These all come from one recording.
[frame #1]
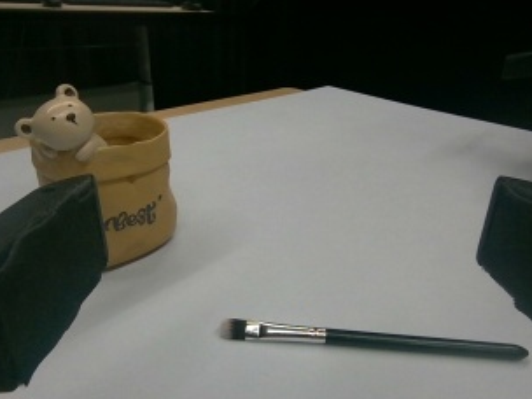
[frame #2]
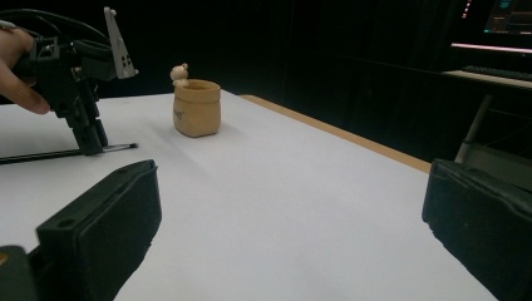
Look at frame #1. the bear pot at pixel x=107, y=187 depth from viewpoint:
0.21 m
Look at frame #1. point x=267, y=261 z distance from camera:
0.25 m
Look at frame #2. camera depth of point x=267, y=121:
0.55 m
